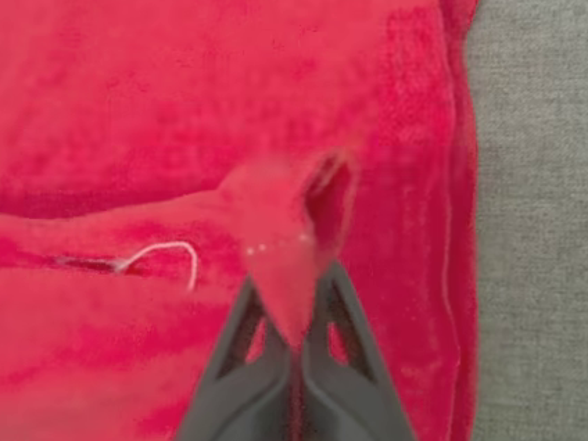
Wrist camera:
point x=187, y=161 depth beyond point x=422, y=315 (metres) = 0.043
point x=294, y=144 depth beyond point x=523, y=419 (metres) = 0.035
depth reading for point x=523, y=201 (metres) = 0.184
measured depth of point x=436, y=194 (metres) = 0.184
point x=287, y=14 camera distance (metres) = 0.224
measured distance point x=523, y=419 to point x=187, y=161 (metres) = 0.123
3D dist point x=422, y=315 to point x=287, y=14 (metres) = 0.111
